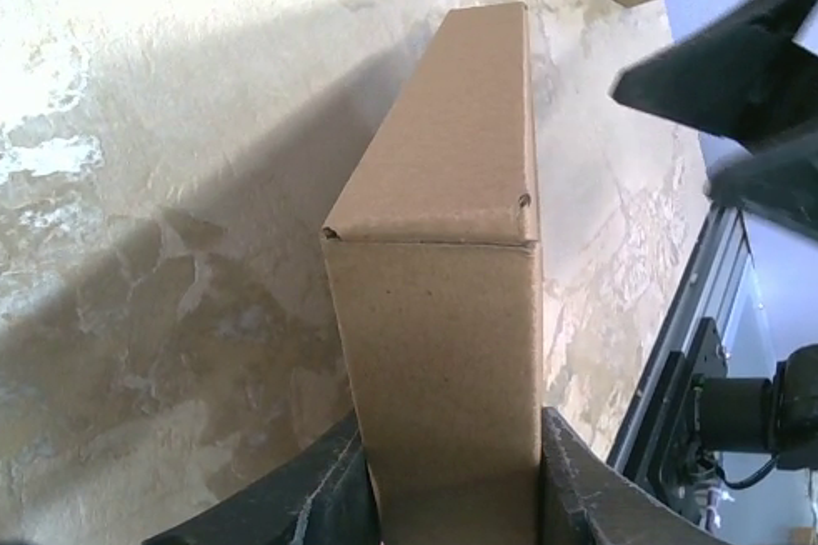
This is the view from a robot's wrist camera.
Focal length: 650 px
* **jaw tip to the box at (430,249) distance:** 6.4 centimeters
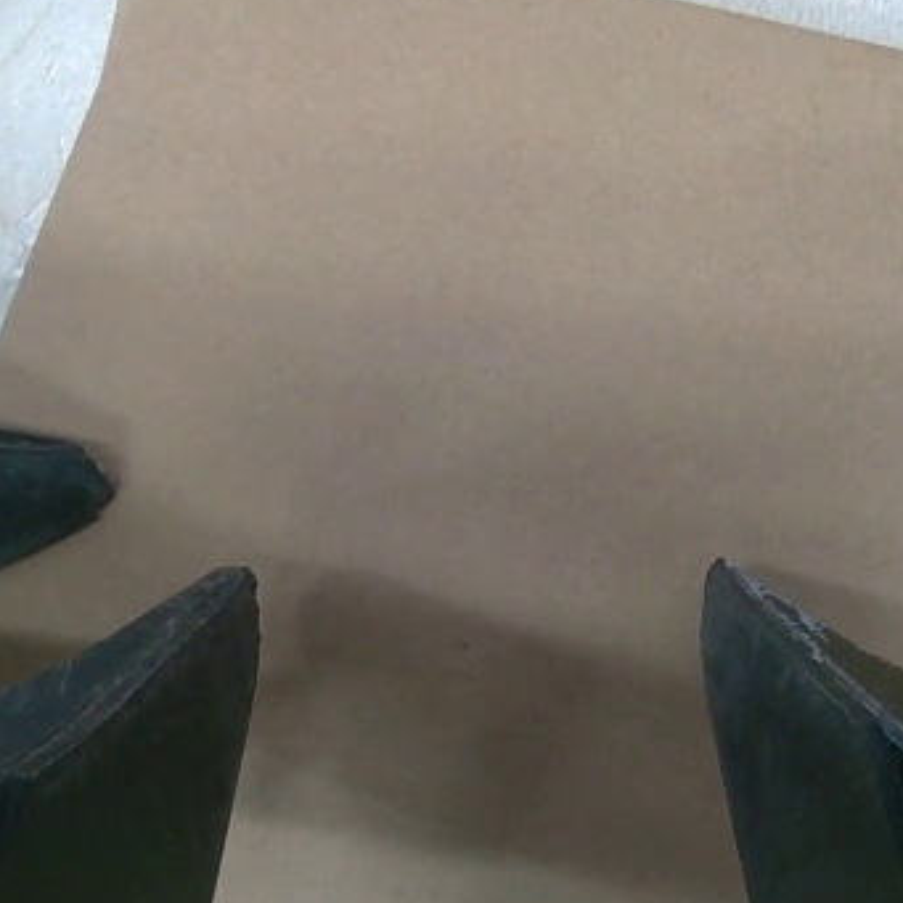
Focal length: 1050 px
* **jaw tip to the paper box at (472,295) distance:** 4.5 centimeters
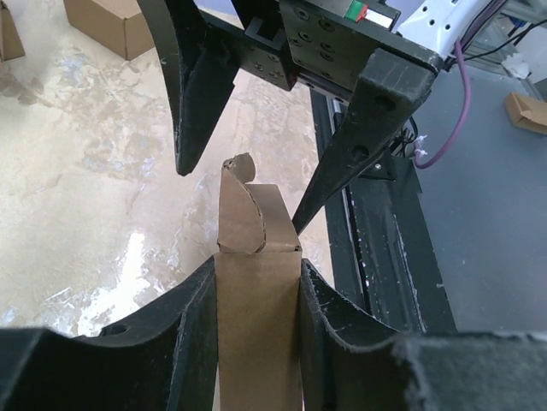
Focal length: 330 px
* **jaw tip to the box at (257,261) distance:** 3.1 centimeters
